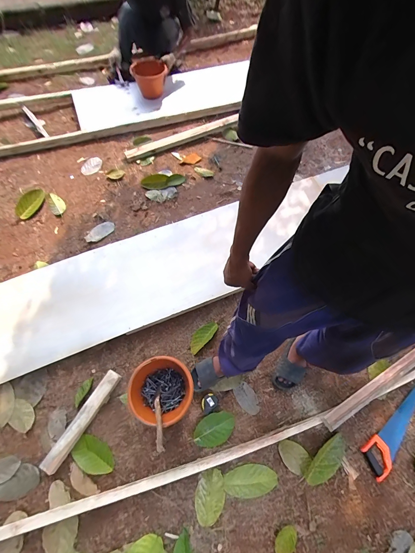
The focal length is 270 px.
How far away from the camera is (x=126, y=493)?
100.6 cm

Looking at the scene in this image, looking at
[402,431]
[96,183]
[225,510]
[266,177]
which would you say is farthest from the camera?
[96,183]

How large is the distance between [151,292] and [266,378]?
67.7 centimetres

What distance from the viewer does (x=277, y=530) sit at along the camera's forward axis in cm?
101.2

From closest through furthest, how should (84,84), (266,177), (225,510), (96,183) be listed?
1. (266,177)
2. (225,510)
3. (96,183)
4. (84,84)

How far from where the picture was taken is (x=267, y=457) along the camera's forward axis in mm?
1111

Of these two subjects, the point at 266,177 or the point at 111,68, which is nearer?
the point at 266,177

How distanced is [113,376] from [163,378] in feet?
0.74

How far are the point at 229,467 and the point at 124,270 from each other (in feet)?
3.29

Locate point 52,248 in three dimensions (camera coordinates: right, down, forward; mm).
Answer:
(-851, -155, 1483)

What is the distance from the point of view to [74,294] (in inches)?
51.17

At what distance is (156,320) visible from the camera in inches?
50.11

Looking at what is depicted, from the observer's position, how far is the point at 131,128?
1.95 m

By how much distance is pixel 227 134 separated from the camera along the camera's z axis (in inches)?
77.04

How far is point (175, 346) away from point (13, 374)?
688mm

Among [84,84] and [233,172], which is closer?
[233,172]

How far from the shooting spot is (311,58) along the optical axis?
0.21 m

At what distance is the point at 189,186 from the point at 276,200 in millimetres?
1319

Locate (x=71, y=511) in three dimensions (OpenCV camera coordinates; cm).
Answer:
(-49.5, 85.7, 98.2)

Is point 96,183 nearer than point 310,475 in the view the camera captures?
No

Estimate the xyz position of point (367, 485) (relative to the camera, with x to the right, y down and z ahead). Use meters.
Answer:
(0.637, 0.836, 1.075)

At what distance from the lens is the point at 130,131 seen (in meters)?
1.94

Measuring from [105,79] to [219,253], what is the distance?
2.00m
